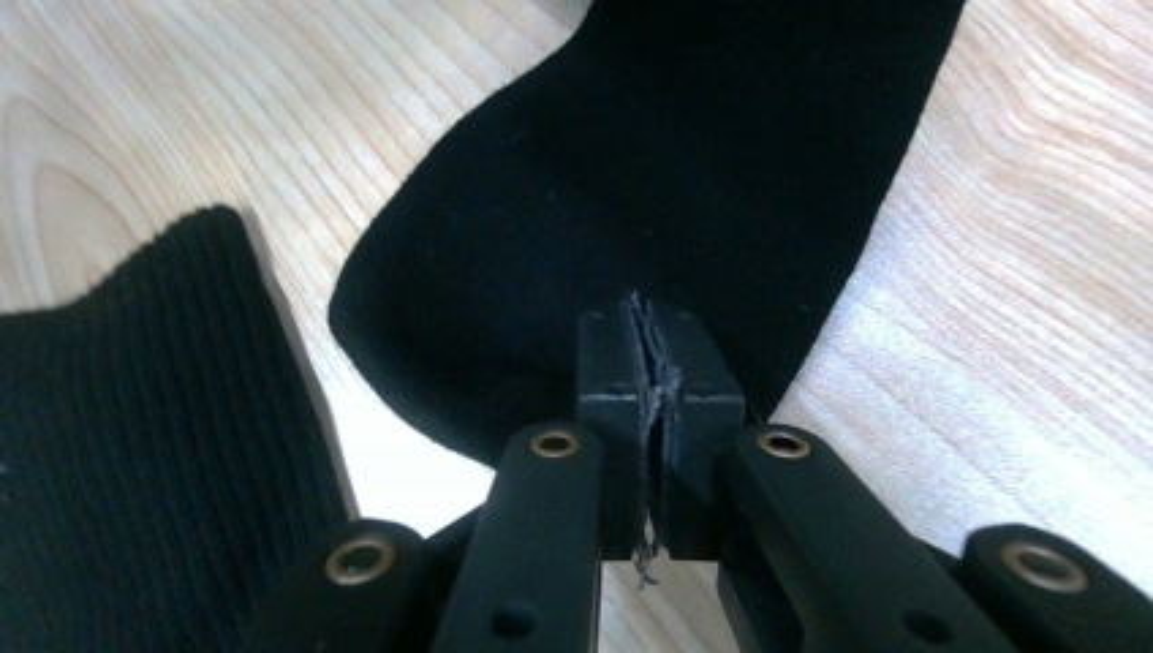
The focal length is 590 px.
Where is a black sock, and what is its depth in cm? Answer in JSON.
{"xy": [675, 167], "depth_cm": 11.0}
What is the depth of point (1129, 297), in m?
0.104
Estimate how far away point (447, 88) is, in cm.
14.2
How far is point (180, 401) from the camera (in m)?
0.127
